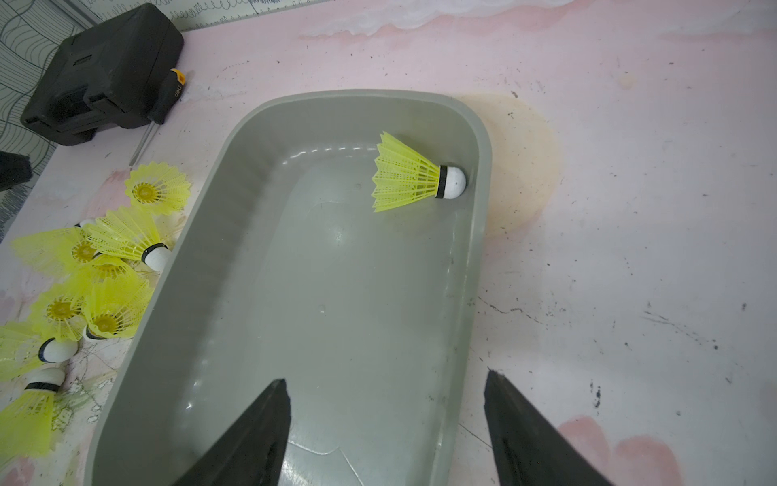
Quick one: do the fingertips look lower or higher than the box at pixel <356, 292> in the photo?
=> lower
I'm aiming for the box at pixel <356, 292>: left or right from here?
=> left
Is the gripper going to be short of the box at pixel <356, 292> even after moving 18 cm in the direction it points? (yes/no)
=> no
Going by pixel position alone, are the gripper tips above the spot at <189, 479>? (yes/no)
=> yes
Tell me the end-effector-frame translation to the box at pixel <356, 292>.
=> 2.7 cm left; 6.2 cm down; 13.6 cm forward
